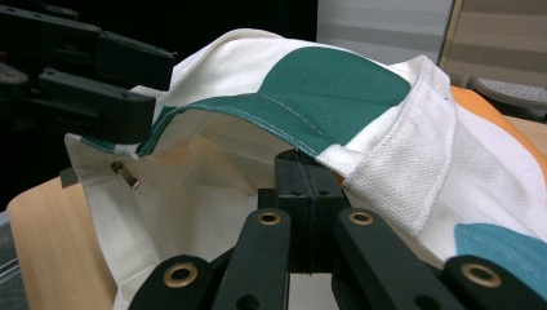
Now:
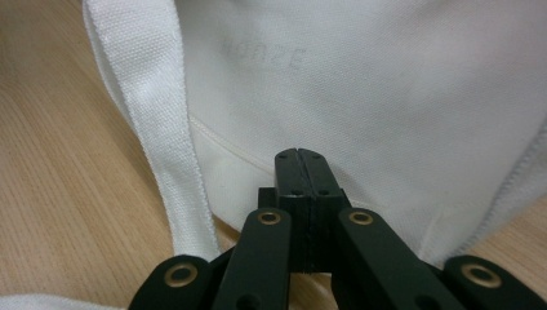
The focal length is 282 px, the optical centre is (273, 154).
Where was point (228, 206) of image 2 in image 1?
out of view
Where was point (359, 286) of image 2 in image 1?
on the gripper
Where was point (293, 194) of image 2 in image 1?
on the gripper
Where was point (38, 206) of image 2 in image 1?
out of view
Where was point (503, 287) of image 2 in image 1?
on the gripper
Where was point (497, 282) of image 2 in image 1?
on the gripper
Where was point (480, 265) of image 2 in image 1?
on the gripper
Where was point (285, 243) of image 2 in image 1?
on the gripper
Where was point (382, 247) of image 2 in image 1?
on the gripper
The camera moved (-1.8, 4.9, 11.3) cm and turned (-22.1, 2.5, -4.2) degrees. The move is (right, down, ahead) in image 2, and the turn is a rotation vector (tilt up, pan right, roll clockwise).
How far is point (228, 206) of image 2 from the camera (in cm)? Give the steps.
In image 1: out of view, so can't triangulate
Depth by eye ≈ 10.1 cm
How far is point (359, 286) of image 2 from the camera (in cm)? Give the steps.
In image 1: it moves with the camera, so can't triangulate
Depth by eye ≈ 5.8 cm
